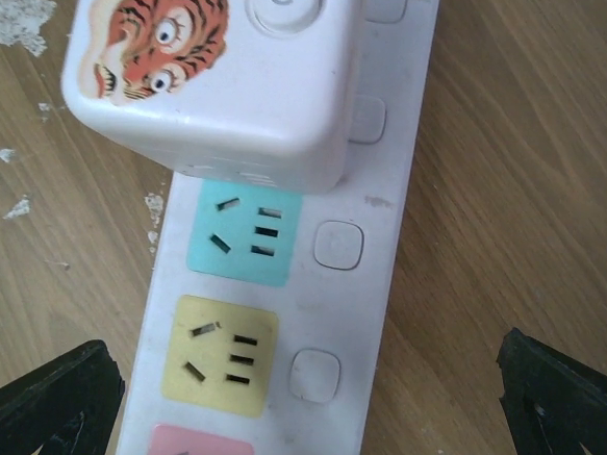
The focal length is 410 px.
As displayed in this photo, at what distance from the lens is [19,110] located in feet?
0.572

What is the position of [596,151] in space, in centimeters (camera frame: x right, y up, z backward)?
(11.4, 3.0, -15.6)

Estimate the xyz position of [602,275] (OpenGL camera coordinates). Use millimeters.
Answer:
(114, -18, -153)

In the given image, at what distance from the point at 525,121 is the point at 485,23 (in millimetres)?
43

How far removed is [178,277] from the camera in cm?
13.4

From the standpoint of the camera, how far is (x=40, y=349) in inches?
6.60

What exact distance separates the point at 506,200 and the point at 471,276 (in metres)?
0.033

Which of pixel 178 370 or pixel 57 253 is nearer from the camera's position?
pixel 178 370

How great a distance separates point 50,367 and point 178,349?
0.192 feet

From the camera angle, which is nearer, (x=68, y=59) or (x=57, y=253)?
(x=68, y=59)

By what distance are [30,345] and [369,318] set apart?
140 millimetres

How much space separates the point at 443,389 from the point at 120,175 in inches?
6.10

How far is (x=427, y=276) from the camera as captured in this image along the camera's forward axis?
0.158 metres

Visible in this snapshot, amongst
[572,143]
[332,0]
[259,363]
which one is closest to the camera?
[332,0]

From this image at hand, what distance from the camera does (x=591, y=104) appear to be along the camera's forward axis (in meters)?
0.157

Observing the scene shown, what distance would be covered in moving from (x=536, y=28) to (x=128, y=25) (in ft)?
0.516

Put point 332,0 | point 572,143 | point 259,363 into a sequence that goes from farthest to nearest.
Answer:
point 572,143 → point 259,363 → point 332,0

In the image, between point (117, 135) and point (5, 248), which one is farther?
point (5, 248)

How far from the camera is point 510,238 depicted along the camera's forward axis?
156 millimetres

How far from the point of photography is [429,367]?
15.6cm

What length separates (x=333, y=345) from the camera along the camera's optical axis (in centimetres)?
12.9

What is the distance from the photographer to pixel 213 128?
0.076 metres

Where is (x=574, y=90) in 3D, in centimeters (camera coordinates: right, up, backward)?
(10.7, 5.4, -15.8)
